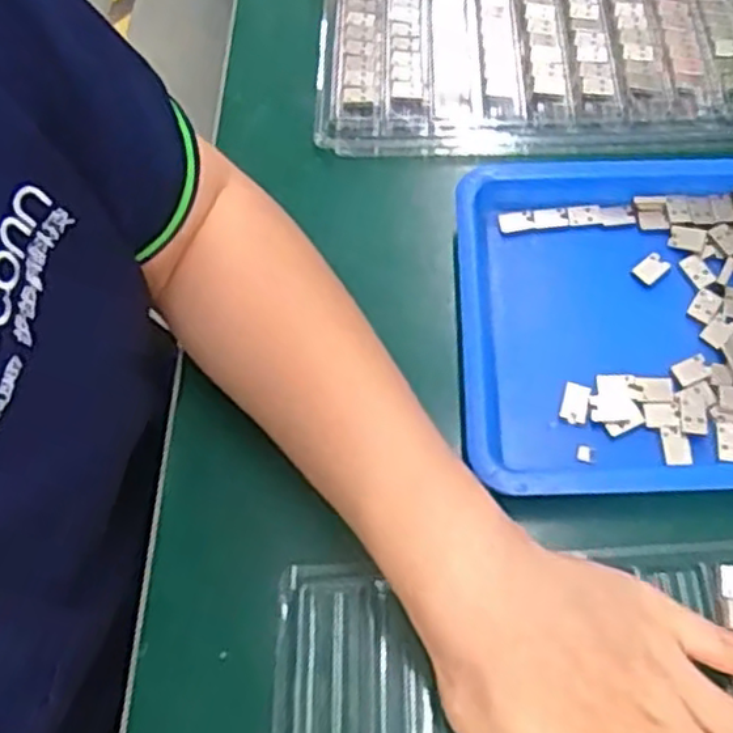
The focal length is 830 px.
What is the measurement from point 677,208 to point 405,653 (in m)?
0.25

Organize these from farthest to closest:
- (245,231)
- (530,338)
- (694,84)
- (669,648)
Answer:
(694,84), (530,338), (245,231), (669,648)

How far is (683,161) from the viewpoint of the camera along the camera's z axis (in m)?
0.42

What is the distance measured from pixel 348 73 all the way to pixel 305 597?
0.28 metres

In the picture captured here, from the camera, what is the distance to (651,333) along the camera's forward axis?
1.334ft

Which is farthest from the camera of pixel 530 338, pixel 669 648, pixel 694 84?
pixel 694 84

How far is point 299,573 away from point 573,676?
4.95 inches

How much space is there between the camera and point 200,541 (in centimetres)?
39.8

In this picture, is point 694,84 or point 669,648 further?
point 694,84

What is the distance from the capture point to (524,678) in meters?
0.31

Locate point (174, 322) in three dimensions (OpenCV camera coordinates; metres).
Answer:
(-0.082, -0.023, 0.379)

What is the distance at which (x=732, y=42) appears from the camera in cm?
46.2

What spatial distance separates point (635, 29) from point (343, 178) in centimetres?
20.3

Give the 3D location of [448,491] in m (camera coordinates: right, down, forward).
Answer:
(0.031, 0.042, 0.317)

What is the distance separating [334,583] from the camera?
37.8 cm

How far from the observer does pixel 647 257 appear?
42.2 centimetres

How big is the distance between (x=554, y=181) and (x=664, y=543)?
186 millimetres

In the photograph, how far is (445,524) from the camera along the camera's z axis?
0.31 m

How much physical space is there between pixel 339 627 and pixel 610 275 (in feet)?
0.69

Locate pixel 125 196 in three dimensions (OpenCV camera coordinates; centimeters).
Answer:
(-8.7, -6.4, 30.7)

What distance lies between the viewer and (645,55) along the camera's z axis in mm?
463

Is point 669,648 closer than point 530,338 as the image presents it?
Yes

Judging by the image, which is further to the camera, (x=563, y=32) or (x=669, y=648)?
(x=563, y=32)
